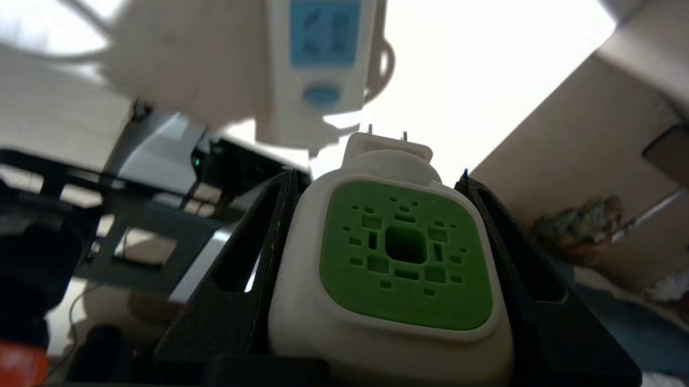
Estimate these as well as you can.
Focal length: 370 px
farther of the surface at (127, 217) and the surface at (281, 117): The surface at (127, 217)
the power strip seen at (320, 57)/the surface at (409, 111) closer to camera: The power strip seen at (320, 57)
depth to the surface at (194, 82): 8.1 inches
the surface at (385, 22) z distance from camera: 8.2 inches
